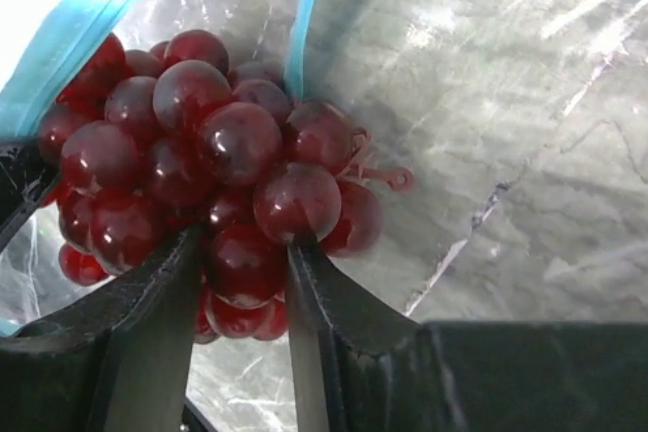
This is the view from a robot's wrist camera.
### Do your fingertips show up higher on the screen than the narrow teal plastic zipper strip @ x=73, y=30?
no

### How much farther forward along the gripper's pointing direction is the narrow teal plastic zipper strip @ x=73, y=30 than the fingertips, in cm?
roughly 2.5 centimeters

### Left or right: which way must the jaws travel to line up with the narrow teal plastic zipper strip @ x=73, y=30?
left

